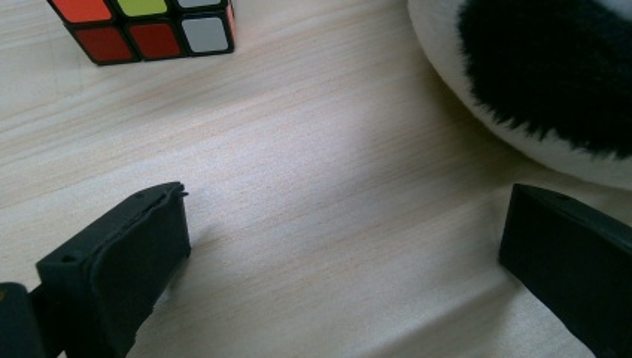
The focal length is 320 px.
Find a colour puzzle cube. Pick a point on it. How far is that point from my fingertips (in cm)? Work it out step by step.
Where the fingertips would meet: at (343, 200), depth ≈ 11.4 cm
Colour puzzle cube: at (125, 32), depth ≈ 11.7 cm
Ahead = object depth − fingertip depth = 11.7 − 11.4 = 0.3 cm
Right of the fingertips ≈ -7.9 cm
Down from the fingertips ≈ -6.1 cm
Total distance = √(ahead² + right² + down²) = √(0.3² + (-7.9)² + (-6.1)²) = 10.0 cm
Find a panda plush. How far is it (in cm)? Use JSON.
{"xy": [529, 57], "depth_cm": 5.3}
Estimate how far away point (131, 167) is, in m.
0.11
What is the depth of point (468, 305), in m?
0.09
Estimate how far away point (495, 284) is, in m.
0.09
